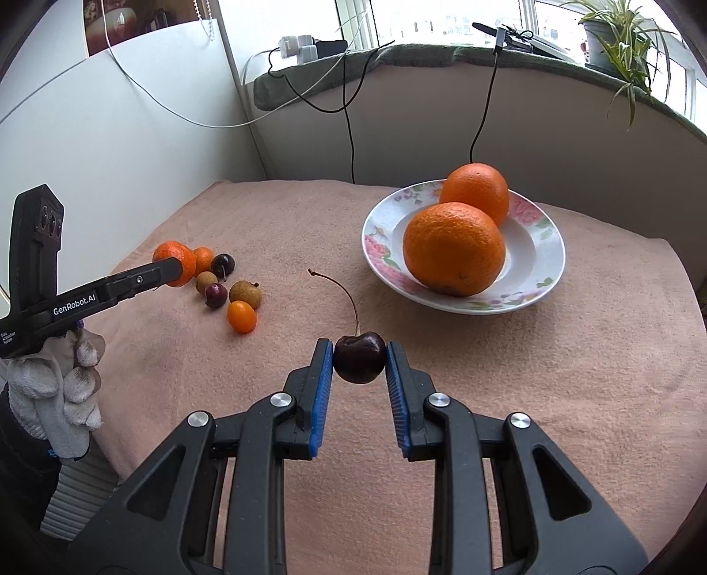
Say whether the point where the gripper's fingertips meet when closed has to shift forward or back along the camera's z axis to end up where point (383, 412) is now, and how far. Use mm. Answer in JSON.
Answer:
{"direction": "forward", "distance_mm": 23}

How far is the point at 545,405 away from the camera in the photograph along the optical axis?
0.422 ft

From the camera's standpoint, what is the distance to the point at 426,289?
0.19 m

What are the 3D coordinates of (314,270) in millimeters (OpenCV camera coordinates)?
(-40, -9, 260)

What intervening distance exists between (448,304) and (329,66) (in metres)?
0.46

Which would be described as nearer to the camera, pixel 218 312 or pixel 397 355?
pixel 397 355

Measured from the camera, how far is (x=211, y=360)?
19.9cm

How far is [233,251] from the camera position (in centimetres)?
31.0

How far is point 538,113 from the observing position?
288 mm

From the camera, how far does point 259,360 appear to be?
0.20 m

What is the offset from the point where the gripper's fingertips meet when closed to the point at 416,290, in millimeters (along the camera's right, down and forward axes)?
(41, -28, 56)

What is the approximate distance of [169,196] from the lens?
0.42 m

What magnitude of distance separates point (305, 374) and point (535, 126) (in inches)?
17.99

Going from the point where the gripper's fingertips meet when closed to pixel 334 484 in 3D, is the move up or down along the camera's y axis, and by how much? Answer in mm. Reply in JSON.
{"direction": "down", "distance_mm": 81}

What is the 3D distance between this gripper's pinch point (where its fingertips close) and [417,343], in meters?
0.07

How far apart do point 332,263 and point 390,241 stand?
6.0 centimetres

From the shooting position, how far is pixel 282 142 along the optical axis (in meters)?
0.54

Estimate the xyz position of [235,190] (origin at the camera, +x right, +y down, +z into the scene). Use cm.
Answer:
(-22.5, -16.4, 45.2)

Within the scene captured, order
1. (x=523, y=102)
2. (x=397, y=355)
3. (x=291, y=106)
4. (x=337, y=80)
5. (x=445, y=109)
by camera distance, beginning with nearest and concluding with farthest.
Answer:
(x=397, y=355)
(x=523, y=102)
(x=445, y=109)
(x=337, y=80)
(x=291, y=106)

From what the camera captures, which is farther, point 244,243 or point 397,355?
point 244,243

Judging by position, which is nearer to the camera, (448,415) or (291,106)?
(448,415)

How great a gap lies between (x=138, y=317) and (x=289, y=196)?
0.27 m

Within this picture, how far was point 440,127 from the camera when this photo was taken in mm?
382

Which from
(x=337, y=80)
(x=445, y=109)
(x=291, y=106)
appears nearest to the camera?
(x=445, y=109)

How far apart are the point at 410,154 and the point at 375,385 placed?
0.41 meters

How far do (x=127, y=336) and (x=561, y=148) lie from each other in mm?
670

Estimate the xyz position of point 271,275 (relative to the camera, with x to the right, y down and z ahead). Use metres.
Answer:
(-0.086, -0.004, 0.267)
